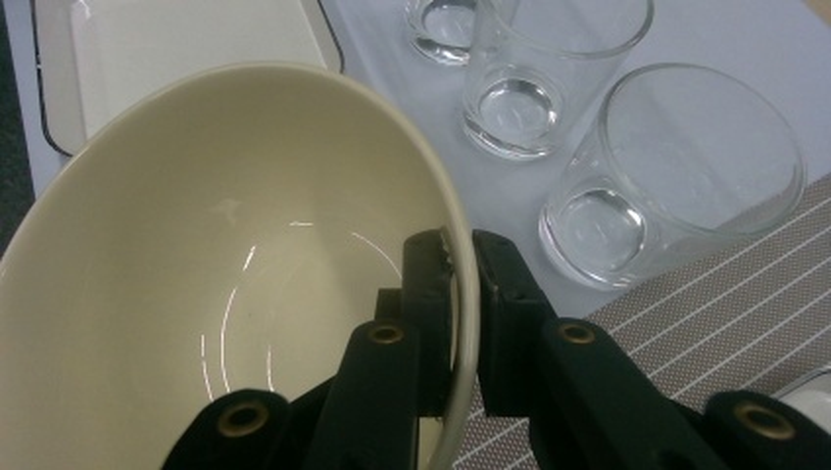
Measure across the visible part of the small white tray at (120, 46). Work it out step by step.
Actual span: about 16.7 cm
Opposite edges: (39, 78), (338, 51)
Span in the image = sqrt((338 - 39)^2 + (78 - 51)^2) = 300 px
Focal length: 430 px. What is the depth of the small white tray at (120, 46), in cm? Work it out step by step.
Distance = focal length * actual span / span in the image = 430 * 16.7 / 300 = 23.9 cm
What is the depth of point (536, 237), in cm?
22.4
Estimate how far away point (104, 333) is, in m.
0.139
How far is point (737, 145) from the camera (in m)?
0.167
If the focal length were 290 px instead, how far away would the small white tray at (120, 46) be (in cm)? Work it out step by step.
Distance = focal length * actual span / span in the image = 290 * 16.7 / 300 = 16.1 cm
